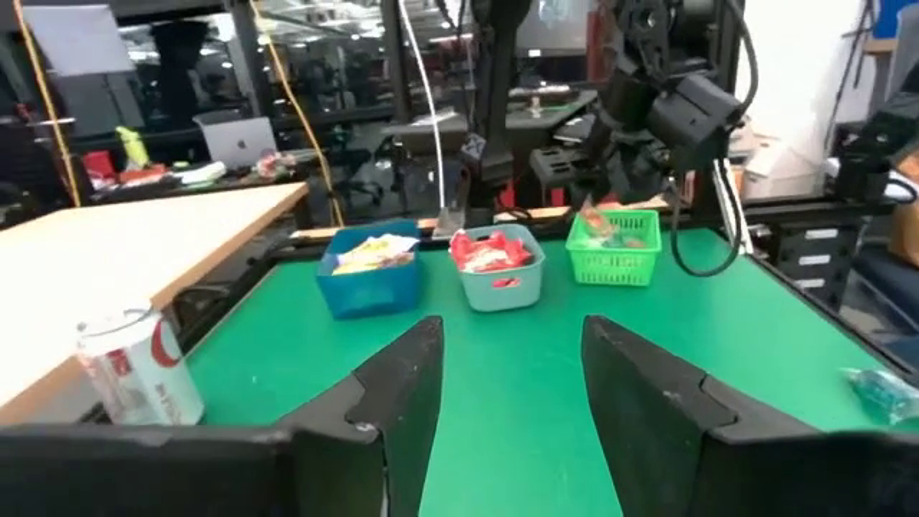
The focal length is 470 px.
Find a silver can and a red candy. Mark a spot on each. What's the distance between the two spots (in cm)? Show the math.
Silver can: pixel (129, 354), depth ≈ 37.0 cm
Red candy: pixel (496, 253), depth ≈ 59.7 cm
Difference across the image ≈ 32.2 cm
Depth difference = 59.7 - 37.0 = 22.7 cm
Straight-line distance = sqrt(difference across the image^2 + depth difference^2) = sqrt(32.2^2 + 22.7^2) = 39.4 cm
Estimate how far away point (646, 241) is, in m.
0.644
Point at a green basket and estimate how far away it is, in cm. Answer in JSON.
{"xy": [608, 266], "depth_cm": 58.2}
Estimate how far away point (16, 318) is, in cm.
64.1
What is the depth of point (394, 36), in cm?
113.6
